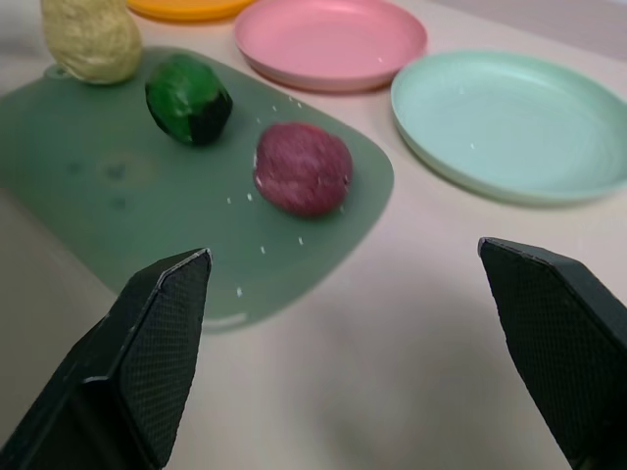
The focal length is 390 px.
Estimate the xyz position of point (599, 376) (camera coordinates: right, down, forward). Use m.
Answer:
(0.046, 0.023, 0.061)

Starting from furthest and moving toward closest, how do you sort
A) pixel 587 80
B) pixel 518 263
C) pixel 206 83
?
1. pixel 587 80
2. pixel 206 83
3. pixel 518 263

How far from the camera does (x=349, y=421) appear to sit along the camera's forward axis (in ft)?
0.593

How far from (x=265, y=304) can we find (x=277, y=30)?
1.130 ft

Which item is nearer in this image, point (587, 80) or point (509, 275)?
point (509, 275)

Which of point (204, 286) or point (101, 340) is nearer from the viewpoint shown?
point (101, 340)

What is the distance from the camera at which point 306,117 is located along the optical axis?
0.330 metres

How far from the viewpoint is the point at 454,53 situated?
0.369 meters

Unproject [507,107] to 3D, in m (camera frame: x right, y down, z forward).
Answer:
(0.182, -0.115, 0.350)

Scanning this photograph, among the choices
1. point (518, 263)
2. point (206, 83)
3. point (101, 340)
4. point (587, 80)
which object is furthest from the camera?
point (587, 80)

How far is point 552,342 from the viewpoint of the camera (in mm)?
72

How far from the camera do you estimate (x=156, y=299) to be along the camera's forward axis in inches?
2.70

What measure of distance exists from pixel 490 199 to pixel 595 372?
23.1 cm

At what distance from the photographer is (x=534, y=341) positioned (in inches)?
3.06

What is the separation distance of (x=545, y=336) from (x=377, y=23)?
0.438m

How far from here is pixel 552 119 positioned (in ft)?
1.096

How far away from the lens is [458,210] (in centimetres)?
26.6

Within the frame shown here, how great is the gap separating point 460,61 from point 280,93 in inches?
6.92

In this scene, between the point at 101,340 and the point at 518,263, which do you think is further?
the point at 518,263

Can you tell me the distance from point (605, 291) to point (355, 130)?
269 millimetres

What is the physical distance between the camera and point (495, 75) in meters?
0.363

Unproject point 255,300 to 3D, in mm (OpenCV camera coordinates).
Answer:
(-30, 38, 218)

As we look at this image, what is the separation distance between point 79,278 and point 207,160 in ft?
0.392
